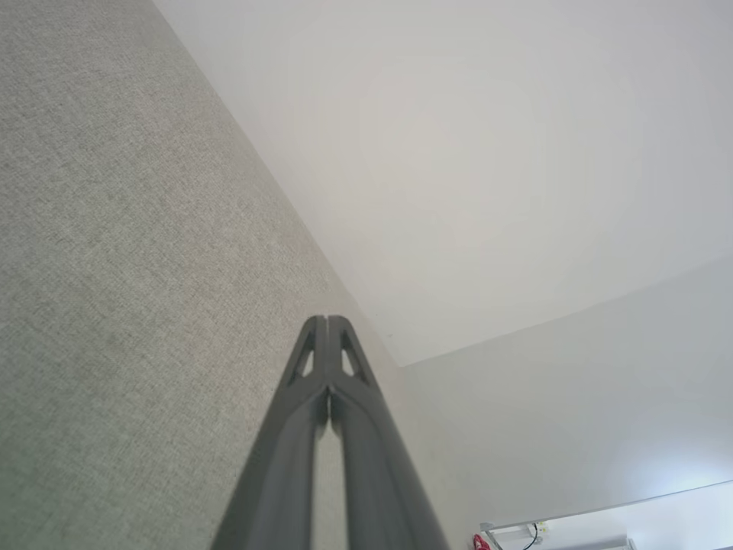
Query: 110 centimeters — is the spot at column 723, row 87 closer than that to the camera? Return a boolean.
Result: true
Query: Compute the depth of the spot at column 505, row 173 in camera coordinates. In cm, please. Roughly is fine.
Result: 61 centimeters
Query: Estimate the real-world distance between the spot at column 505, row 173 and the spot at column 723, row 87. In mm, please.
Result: 293 millimeters
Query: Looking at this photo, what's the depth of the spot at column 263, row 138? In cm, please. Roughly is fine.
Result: 58 centimeters
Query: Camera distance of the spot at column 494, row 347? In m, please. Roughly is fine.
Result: 0.82 meters
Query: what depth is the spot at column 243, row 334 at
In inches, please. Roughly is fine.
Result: 10 inches
